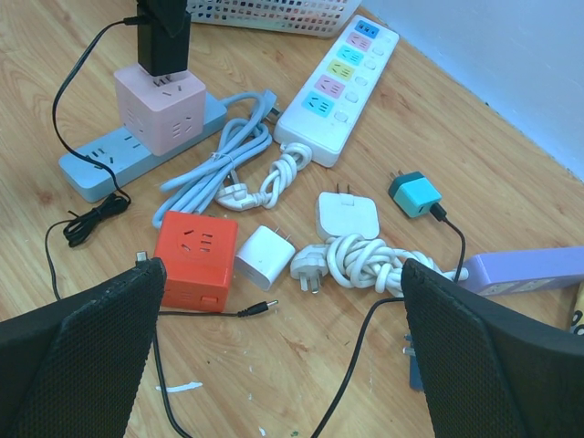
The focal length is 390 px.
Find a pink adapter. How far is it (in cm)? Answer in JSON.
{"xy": [160, 109], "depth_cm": 33.1}
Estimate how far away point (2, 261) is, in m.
0.315
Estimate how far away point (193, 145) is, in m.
0.428
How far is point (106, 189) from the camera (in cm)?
35.9
